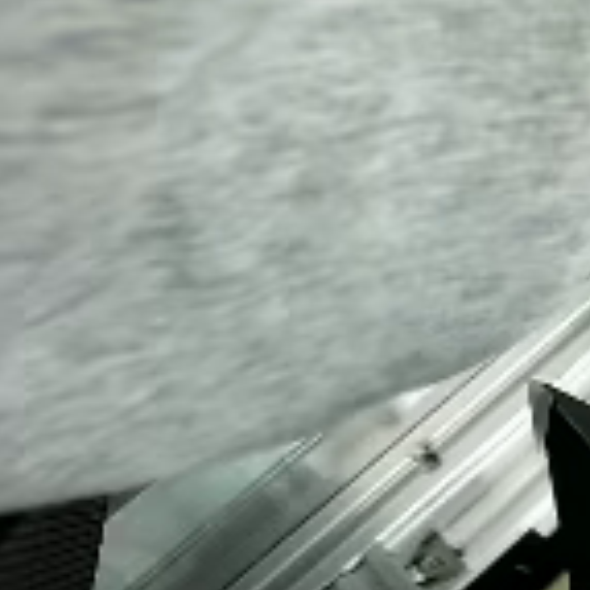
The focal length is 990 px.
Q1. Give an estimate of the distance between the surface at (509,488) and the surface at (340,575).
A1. approx. 7.4cm

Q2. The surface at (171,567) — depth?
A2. approx. 27.4cm

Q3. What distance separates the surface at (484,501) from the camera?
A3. approx. 34.2cm

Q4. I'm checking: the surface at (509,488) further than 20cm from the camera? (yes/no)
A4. yes

